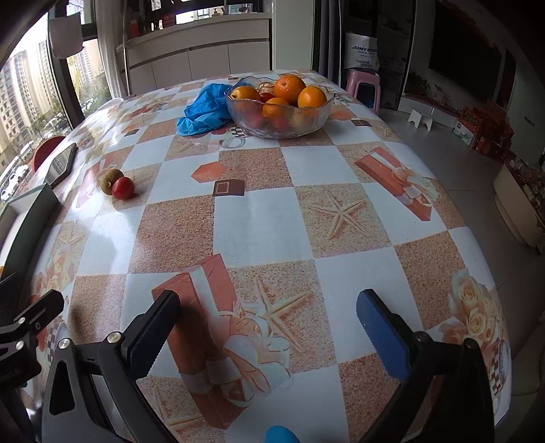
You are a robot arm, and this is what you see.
Camera-to-pixel [347, 111] range? Use inches. Reply in plain English.
Answer:
Roughly 10.2 inches.
How much distance separates the camera from pixel [242, 301]? Use inches. Reply in plain English.
Answer:
That's 4.5 inches.
Pixel [306, 388] — depth? Use inches. Reply in plain English.
Answer:
I'd say 3.3 inches.
Tell me the depth offset from pixel [164, 345] to pixel [365, 244]. Use inches. Reply in plain English.
Answer:
Pixel [365, 244] sits 1.5 inches further back.
